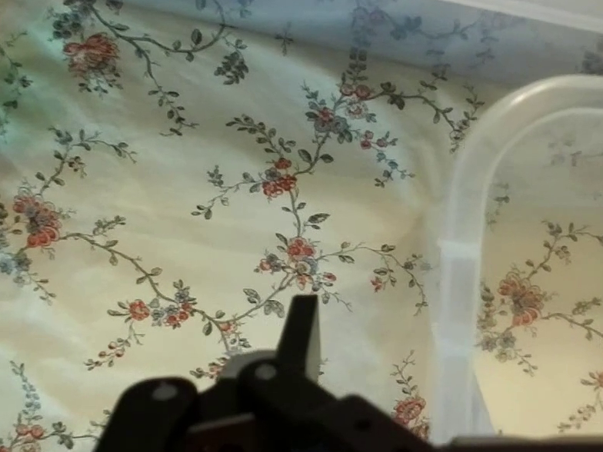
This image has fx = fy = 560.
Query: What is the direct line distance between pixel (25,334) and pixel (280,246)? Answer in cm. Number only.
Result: 19.2
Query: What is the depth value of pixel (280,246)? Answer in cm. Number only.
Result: 41.3
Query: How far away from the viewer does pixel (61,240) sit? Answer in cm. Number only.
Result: 42.2
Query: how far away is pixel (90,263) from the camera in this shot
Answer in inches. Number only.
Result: 16.6
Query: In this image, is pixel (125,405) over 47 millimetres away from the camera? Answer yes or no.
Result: yes
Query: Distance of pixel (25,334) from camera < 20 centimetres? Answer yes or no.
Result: no
